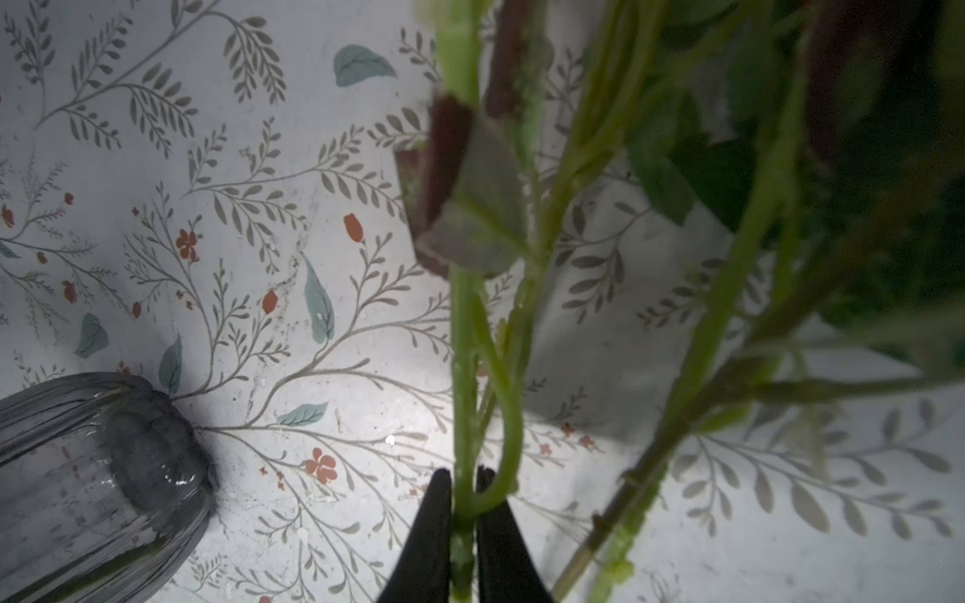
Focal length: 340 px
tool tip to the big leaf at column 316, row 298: 8cm
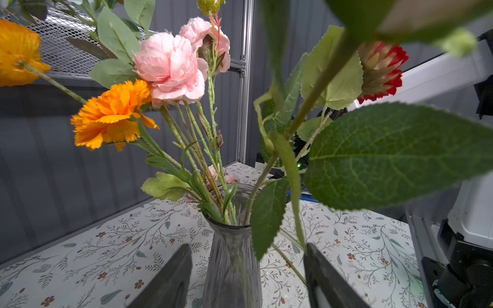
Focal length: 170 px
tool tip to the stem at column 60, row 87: 23cm
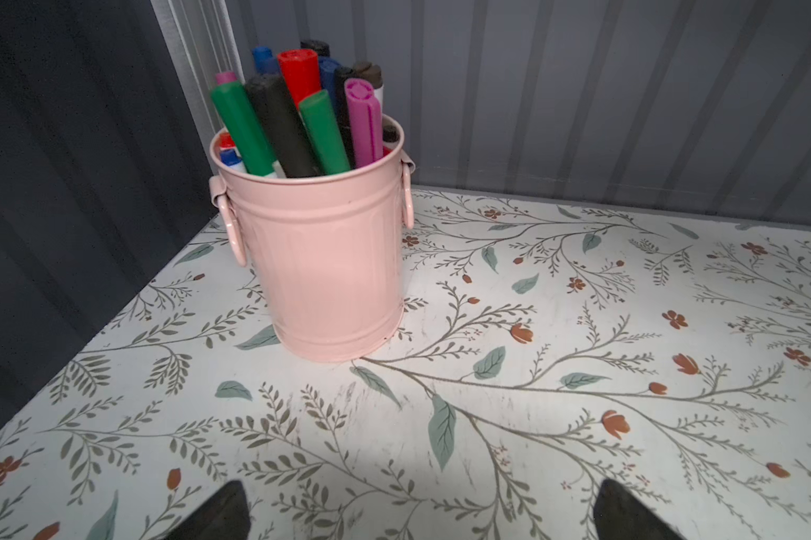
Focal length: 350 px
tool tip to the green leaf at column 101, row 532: 17cm
